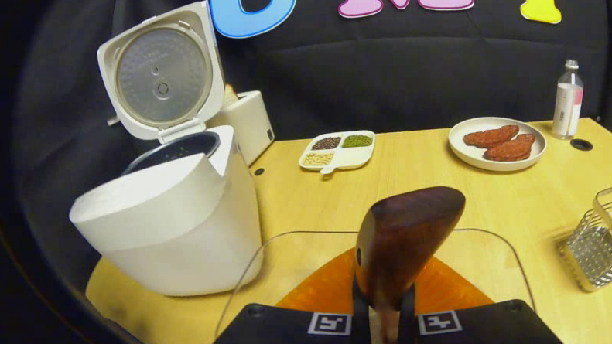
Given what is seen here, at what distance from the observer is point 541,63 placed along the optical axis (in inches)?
15.29

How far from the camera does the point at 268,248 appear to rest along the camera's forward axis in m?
0.34

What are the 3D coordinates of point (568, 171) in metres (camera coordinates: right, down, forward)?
(0.431, 0.021, 0.242)

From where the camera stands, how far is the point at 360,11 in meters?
0.48

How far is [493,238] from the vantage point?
230 millimetres

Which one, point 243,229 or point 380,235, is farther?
point 243,229

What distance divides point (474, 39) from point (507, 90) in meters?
0.20

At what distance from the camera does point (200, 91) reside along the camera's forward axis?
0.38 metres

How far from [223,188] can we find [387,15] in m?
0.57

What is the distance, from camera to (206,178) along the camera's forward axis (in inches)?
8.85

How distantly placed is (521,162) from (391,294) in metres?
0.38

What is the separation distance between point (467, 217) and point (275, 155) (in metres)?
0.46

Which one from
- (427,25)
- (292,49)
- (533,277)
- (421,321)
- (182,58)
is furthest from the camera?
(292,49)

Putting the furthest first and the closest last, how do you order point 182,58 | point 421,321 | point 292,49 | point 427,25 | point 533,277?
point 292,49
point 427,25
point 182,58
point 533,277
point 421,321

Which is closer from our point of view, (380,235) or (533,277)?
(380,235)

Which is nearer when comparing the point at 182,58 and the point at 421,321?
the point at 421,321

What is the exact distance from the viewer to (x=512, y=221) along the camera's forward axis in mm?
235

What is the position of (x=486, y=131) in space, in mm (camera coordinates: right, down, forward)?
(377, -89, 416)

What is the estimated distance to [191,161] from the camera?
224 millimetres

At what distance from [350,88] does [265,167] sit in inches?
12.64

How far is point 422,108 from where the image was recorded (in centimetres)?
59.0

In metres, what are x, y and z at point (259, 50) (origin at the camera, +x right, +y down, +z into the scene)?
(-0.154, -0.369, 0.614)

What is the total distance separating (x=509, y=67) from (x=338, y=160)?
0.55 metres
